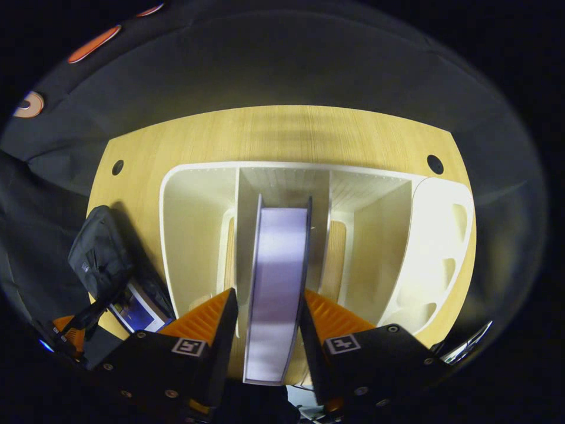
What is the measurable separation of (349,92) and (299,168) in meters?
0.269

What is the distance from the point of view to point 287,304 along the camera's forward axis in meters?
0.110

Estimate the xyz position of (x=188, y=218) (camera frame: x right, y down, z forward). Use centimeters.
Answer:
(-12.3, 0.9, 22.6)

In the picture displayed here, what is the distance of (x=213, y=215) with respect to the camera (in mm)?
300

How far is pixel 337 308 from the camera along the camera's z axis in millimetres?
105

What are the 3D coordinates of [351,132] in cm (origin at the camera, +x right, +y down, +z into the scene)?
(14.7, -18.7, 34.3)

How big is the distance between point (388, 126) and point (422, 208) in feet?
1.038

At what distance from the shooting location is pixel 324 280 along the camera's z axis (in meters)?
0.298

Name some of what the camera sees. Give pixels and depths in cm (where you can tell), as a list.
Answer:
- bag [100,259]
- shelf [189,223]: 22.8 cm

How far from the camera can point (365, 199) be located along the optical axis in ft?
0.730

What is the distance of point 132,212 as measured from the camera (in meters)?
0.360

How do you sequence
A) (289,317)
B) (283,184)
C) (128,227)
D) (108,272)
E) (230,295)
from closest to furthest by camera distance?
(289,317)
(230,295)
(283,184)
(108,272)
(128,227)

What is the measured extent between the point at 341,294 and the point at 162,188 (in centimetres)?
32.2

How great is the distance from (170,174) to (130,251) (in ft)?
0.983

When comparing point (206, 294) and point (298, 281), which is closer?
point (298, 281)

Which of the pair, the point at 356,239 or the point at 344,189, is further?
the point at 356,239

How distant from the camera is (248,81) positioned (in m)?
0.251

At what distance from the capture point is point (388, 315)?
141mm
